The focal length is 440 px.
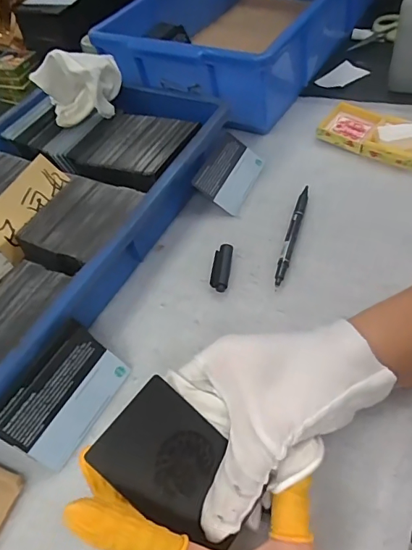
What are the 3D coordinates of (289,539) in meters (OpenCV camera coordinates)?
(0.041, 0.129, 0.218)

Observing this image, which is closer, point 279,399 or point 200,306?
point 279,399

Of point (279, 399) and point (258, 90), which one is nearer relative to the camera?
point (279, 399)

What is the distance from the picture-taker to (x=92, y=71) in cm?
42.2

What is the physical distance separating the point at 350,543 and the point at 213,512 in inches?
3.91

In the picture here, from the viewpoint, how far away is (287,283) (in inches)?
14.56

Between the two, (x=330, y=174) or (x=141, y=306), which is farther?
(x=330, y=174)

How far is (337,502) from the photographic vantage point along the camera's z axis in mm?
273

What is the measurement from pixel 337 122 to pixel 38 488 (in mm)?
443

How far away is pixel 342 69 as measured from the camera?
54.7 cm

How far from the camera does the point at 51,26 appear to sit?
57.1cm

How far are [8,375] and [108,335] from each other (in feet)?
0.287

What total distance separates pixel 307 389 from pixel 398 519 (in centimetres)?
11.3

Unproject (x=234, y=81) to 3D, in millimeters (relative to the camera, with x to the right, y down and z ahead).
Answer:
(30, -204, 452)

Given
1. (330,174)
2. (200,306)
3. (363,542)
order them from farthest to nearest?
(330,174)
(200,306)
(363,542)

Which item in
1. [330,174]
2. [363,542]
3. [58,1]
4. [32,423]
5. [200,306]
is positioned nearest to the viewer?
[363,542]

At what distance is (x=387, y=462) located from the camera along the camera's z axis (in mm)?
283

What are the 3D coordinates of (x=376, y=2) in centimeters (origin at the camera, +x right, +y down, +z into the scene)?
(25.9, -41.3, 64.0)

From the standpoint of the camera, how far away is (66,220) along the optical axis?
1.253 ft

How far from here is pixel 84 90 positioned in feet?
1.476

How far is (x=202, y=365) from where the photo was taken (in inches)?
9.70

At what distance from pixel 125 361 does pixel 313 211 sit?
21.5 centimetres

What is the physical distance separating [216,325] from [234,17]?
54.0cm
